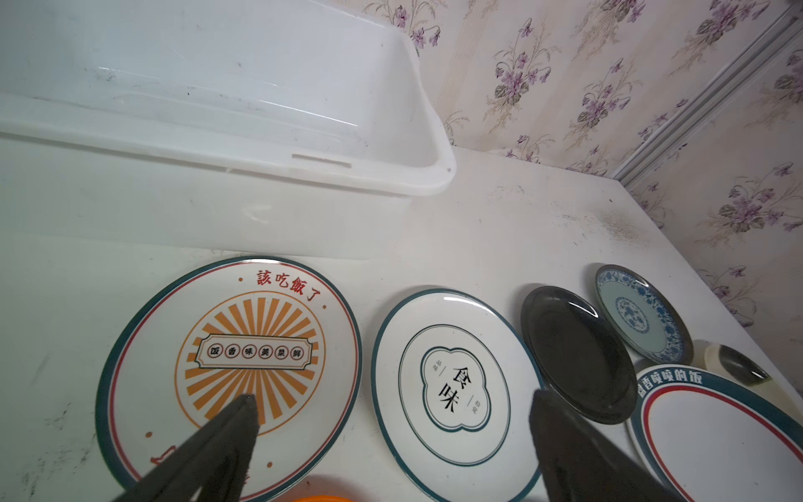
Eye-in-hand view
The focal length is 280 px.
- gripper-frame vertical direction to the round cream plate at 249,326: down
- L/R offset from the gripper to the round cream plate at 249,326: left: 12.5 cm
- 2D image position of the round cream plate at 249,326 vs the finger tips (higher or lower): higher
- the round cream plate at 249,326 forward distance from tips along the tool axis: 13.1 cm
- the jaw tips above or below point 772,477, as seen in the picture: above
